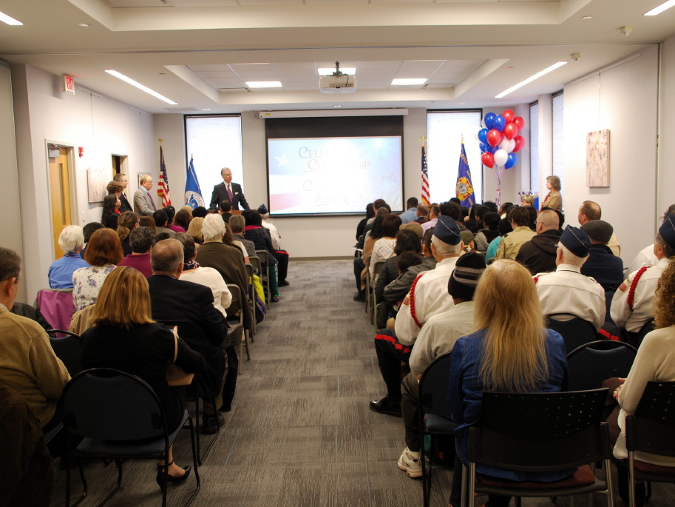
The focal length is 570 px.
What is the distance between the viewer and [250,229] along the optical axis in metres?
7.22

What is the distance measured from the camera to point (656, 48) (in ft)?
22.3

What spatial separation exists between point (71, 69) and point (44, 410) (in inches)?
245

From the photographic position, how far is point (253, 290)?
5.64 m

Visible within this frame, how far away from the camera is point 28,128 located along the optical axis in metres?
7.13

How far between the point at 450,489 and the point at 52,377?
6.44 ft

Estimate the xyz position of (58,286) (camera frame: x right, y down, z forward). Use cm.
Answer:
(-198, 24, 411)

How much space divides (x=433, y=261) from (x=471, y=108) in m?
9.26

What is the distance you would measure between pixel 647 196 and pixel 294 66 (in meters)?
5.17

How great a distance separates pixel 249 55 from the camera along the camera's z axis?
7.00m

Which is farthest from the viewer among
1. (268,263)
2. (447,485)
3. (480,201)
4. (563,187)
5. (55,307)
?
(480,201)

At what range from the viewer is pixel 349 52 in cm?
689

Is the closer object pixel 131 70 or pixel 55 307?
pixel 55 307

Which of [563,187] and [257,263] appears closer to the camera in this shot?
[257,263]

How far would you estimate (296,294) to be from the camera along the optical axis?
835cm

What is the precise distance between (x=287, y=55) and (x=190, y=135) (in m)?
6.15

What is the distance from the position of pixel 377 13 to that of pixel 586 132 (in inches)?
183

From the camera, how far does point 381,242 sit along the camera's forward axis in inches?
229

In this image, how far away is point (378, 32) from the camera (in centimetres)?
594

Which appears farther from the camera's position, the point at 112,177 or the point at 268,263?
the point at 112,177

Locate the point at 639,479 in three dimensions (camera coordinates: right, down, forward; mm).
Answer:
(1114, 831, 2069)

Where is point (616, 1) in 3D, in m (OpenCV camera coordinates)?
(2.51, -2.27, 5.06)

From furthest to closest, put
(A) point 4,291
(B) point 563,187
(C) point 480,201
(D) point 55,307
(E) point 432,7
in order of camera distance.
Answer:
1. (C) point 480,201
2. (B) point 563,187
3. (E) point 432,7
4. (D) point 55,307
5. (A) point 4,291
